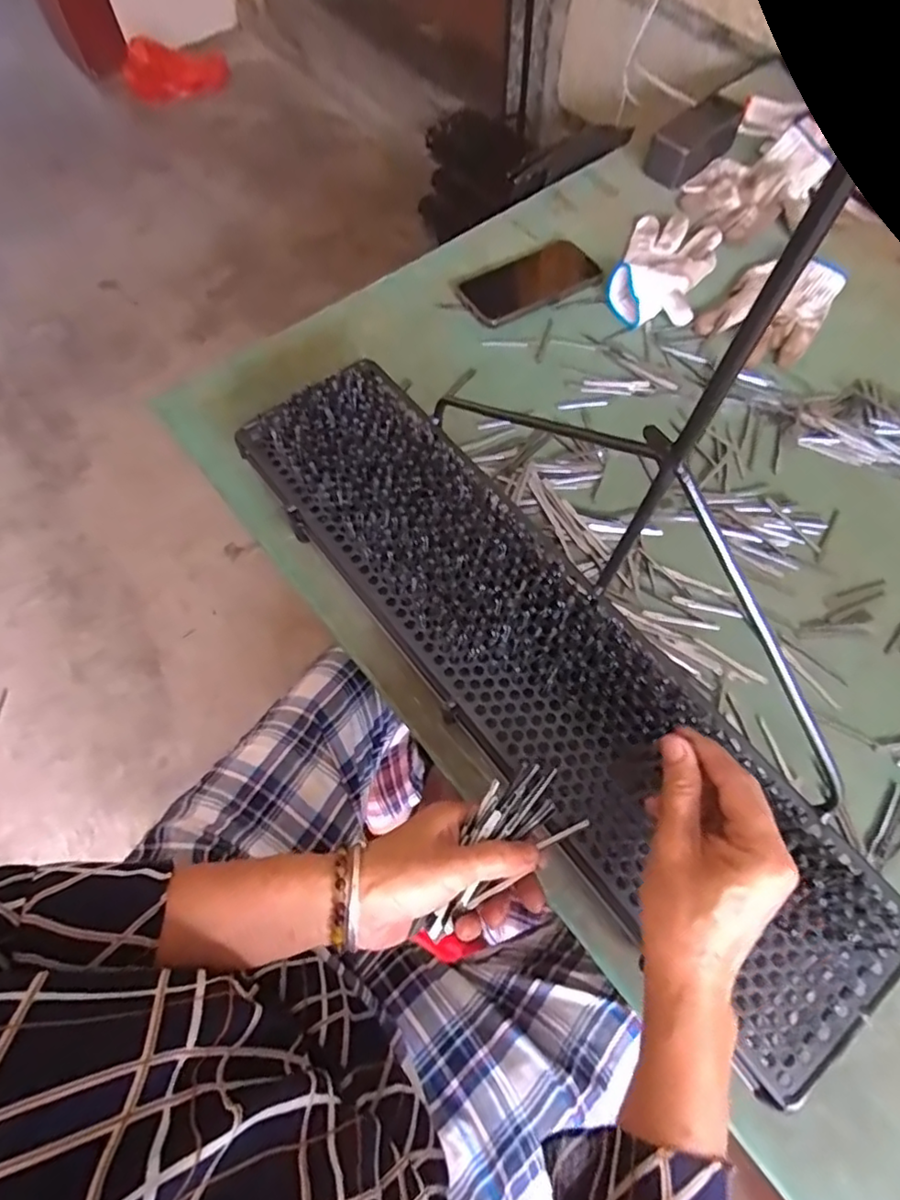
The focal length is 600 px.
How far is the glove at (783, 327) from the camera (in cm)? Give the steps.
Edge pixels: (816, 259), (749, 366)
Physical span across the view: about 14.1 cm
Apparent span = sqrt((816 - 749)^2 + (366 - 259)^2) = 126 px
Distance = focal length * physical span / apparent span = 600 * 14.1 / 126 = 67.1 cm
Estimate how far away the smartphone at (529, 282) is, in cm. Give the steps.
Edge pixels: (468, 310), (590, 258)
Physical span across the view: about 15.1 cm
Apparent span = sqrt((590 - 468)^2 + (310 - 258)^2) = 133 px
Distance = focal length * physical span / apparent span = 600 * 15.1 / 133 = 68.1 cm
